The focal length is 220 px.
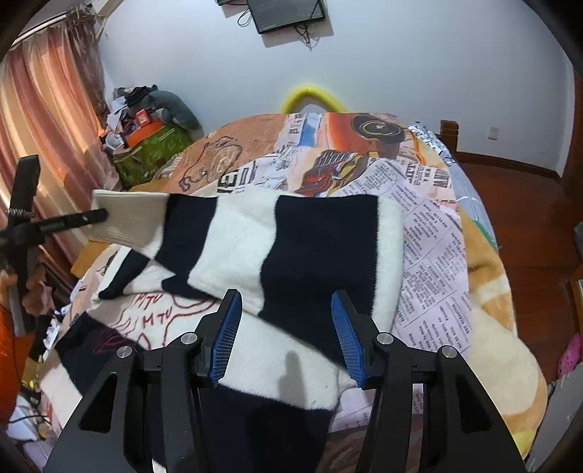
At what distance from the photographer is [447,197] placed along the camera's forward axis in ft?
0.590

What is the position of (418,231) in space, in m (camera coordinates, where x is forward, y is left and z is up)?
(0.190, -0.128, 0.009)

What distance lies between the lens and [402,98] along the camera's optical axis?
1.009 m

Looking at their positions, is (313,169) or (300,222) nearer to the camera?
(300,222)

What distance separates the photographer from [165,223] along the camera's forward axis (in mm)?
279

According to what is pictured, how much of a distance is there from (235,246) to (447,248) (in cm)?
21.1

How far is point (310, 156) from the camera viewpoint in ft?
1.206

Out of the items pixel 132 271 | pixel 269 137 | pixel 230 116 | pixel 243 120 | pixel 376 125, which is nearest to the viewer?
pixel 132 271

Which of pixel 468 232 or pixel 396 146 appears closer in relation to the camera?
pixel 468 232

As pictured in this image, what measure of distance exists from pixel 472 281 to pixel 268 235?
214 millimetres

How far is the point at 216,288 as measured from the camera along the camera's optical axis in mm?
223

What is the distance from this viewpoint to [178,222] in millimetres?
279

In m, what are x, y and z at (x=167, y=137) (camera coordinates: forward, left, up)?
(1.387, 0.869, 0.774)

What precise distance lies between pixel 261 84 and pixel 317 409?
61.69 inches

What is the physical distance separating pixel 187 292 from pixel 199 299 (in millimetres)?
18

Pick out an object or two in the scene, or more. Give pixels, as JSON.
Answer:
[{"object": "pink curtain", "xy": [44, 120]}, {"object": "yellow hoop", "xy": [314, 93]}]

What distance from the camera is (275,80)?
3.793ft

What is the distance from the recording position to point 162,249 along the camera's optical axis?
0.910 ft
